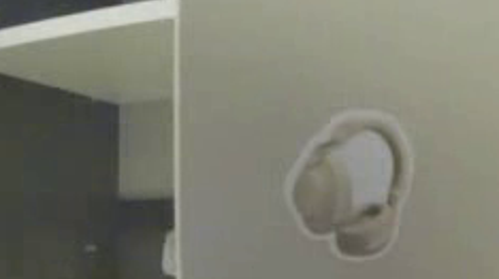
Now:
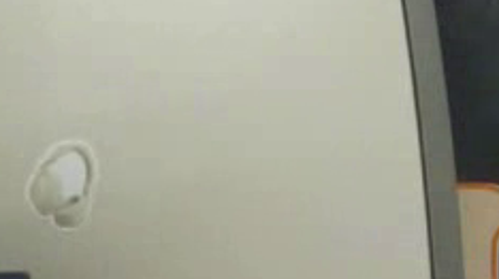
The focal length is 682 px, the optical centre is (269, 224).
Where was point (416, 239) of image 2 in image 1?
out of view
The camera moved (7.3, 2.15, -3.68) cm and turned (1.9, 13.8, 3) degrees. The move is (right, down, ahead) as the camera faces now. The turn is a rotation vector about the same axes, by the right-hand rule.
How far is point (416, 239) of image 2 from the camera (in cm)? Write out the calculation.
In image 1: out of view, so can't triangulate
Estimated depth ≈ 35.2 cm
